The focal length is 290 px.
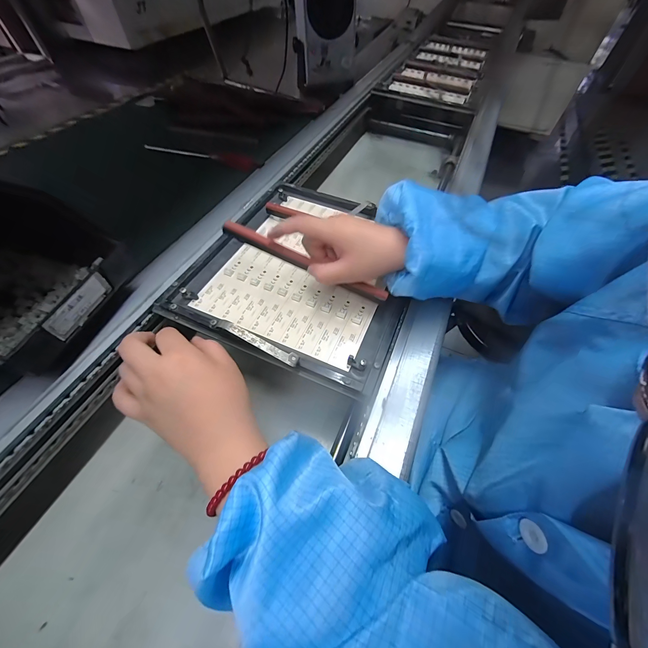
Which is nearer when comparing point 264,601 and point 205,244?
point 264,601

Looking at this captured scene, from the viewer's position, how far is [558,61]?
1.554 meters

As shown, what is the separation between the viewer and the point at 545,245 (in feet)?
0.919

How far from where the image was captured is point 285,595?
153 millimetres

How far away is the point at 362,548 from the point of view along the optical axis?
0.165m

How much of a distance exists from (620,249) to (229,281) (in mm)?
381

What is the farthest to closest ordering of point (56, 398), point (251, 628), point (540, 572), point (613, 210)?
point (56, 398) > point (613, 210) > point (540, 572) > point (251, 628)

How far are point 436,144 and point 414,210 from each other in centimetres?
71.6

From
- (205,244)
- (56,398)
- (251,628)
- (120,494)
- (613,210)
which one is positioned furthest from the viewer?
(205,244)

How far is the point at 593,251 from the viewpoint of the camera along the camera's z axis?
241 millimetres

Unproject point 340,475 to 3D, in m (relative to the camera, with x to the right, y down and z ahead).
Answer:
(0.011, 0.099, 0.193)

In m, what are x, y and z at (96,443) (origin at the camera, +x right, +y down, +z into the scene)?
(-0.326, 0.171, 0.420)

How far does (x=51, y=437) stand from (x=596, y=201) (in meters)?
0.557

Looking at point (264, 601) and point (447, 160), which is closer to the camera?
point (264, 601)

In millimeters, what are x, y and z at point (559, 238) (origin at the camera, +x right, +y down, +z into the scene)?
(215, -78, 268)

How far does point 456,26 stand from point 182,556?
200.8 cm

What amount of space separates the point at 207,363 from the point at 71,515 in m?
0.257

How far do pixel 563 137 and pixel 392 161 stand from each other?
2.156 meters

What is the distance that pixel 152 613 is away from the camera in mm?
286

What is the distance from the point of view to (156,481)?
0.346m

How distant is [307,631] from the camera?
149mm

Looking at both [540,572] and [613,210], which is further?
[613,210]

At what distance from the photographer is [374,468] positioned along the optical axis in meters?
0.233
